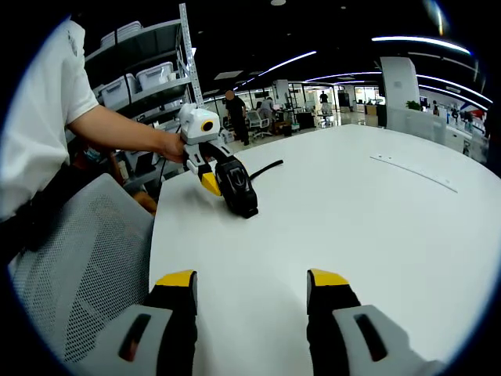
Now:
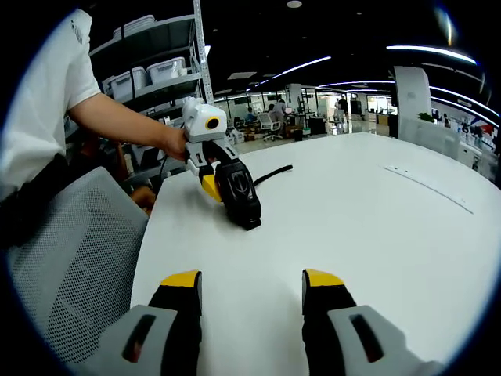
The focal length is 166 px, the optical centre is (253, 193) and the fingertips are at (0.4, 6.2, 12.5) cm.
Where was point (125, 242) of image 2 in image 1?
[135, 243]
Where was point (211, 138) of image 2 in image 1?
[207, 139]
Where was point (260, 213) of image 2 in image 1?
[257, 203]
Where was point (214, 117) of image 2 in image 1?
[209, 120]
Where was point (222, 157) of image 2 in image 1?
[218, 156]
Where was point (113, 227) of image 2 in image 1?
[122, 230]
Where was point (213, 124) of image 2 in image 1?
[208, 127]
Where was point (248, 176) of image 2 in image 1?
[244, 172]
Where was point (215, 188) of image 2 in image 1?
[215, 184]
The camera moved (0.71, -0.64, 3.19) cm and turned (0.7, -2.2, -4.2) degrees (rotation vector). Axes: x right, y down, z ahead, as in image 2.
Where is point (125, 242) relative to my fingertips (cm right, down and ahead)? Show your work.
In image 1: (135, 243)
Lens distortion: too large to triangulate
Estimated depth ≈ 21.8 cm
Right of the camera ≈ -22.4 cm
Down from the camera ≈ 8.5 cm
From the fingertips = (right, down, depth) - fingertips = (-22.4, 8.5, 21.8) - (0.4, 6.2, 12.5) = (-22.8, 2.3, 9.3) cm
Would closing now pinch that exact spot? no
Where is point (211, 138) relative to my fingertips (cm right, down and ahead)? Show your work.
In image 1: (207, 139)
Lens distortion: small
Without the rotation = (207, 139) rotated by (-0.7, 2.2, 4.2) degrees = (218, 139)
Disparity in x = 218 - 211 = 7 px, too small to triangulate
Estimated depth ≈ 30.7 cm
Right of the camera ≈ -8.2 cm
Down from the camera ≈ -10.9 cm
From the fingertips = (right, down, depth) - fingertips = (-8.2, -10.9, 30.7) - (0.4, 6.2, 12.5) = (-8.6, -17.1, 18.2) cm
Would closing now pinch that exact spot? no
